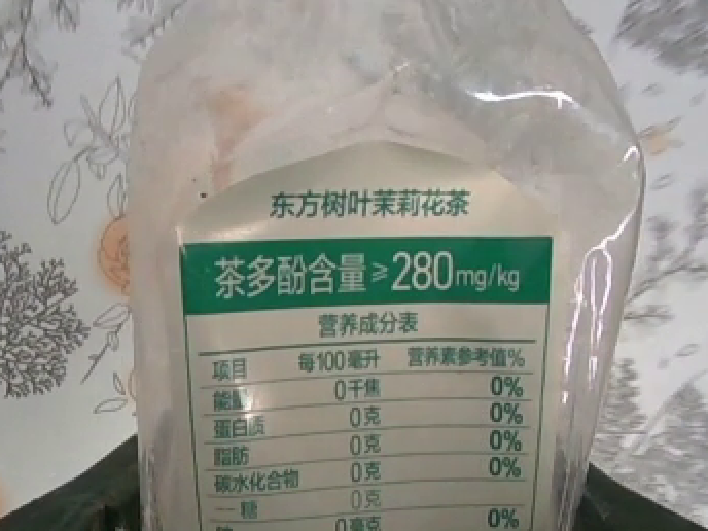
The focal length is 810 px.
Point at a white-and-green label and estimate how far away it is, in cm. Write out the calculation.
Pixel: (373, 307)
Opposite edges: (194, 483), (550, 483)
Apparent size = 550 - 194 = 356 px
Real size: about 4.1 cm
Distance from the camera = focal length * real size / apparent size = 810 * 4.1 / 356 = 9.3 cm
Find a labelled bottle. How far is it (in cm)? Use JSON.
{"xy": [385, 173], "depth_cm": 8.2}
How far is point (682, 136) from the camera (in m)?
0.296
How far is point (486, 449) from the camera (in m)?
0.091
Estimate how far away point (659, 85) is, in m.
0.293
